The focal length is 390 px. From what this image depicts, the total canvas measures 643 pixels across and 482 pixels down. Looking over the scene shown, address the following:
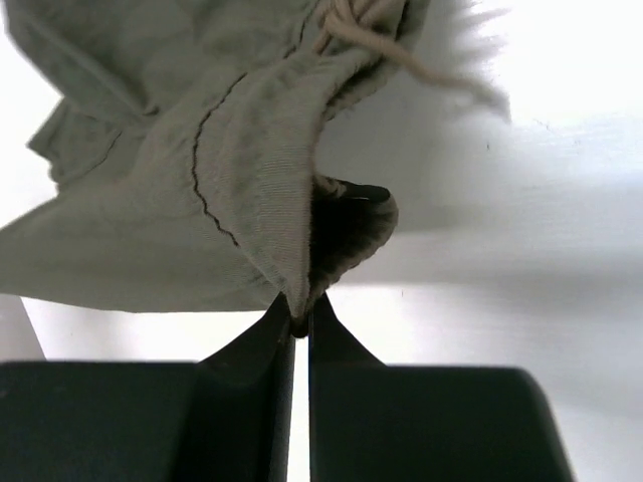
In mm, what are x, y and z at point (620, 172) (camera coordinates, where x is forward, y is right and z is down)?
(182, 140, -35)

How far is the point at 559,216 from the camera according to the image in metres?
0.201

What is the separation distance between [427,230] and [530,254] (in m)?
0.059

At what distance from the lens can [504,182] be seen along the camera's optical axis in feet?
0.690

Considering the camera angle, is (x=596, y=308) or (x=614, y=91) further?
(x=596, y=308)

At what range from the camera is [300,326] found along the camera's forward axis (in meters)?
0.106

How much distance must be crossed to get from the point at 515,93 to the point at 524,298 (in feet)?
0.366

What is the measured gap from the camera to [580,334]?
213mm

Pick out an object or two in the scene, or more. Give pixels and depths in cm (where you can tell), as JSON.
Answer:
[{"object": "pale drawstring cord", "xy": [402, 50]}, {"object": "ribbed waistband", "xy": [271, 201], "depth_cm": 13.1}]

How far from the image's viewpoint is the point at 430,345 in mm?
266

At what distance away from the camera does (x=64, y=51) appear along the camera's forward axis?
0.321 meters

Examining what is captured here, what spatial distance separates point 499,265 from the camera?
0.739 ft

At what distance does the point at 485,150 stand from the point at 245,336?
0.573 ft

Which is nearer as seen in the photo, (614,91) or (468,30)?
(614,91)

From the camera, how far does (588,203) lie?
7.60 inches

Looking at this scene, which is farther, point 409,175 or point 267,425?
point 409,175

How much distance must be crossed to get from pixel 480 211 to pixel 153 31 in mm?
263

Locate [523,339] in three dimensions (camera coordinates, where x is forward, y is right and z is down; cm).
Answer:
(23.1, 11.9, 5.5)
